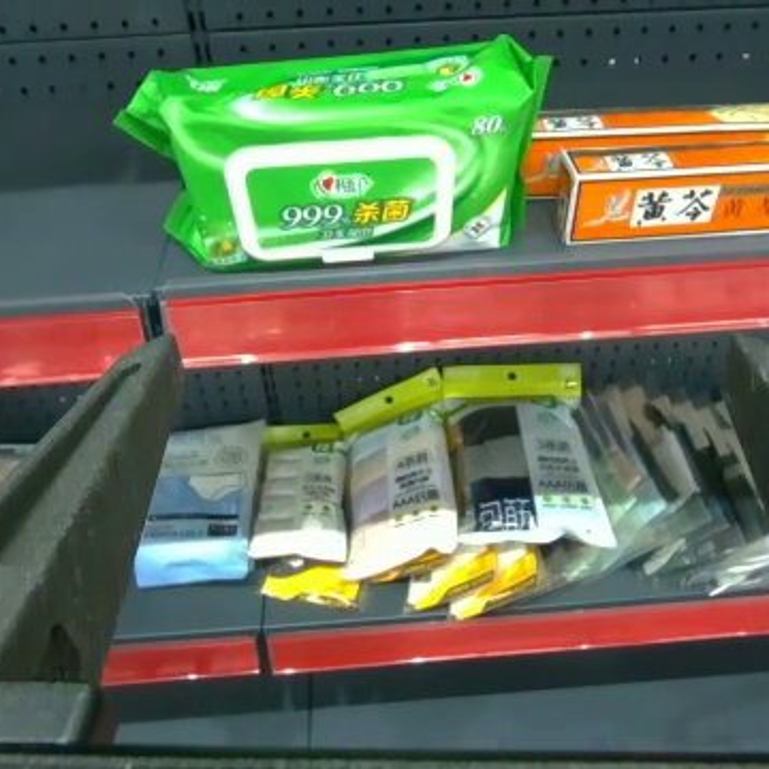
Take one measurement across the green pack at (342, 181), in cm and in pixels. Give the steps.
Physical span ≈ 10.5 cm
Endpoints: (330, 58), (351, 260)
Span in the image = √((351 - 330)² + (260 - 58)²) = 203 px
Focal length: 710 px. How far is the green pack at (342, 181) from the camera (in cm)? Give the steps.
Depth = focal length × physical span / span in the image = 710 × 10.5 / 203 = 36.7 cm
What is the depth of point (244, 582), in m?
0.731
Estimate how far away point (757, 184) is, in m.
0.407
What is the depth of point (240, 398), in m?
0.821
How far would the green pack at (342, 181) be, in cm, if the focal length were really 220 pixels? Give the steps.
Depth = focal length × physical span / span in the image = 220 × 10.5 / 203 = 11.4 cm
